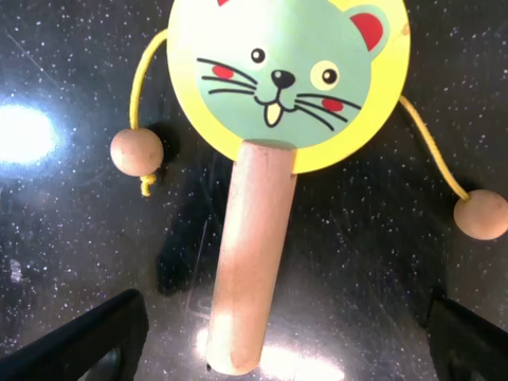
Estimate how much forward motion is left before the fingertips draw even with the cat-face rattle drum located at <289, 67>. roughly 1.7 centimetres
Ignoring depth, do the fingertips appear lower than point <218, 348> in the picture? no
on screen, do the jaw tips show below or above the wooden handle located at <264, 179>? below
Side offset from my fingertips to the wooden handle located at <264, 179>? left: 0.8 centimetres
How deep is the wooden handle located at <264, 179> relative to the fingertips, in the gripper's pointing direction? roughly 0.6 centimetres
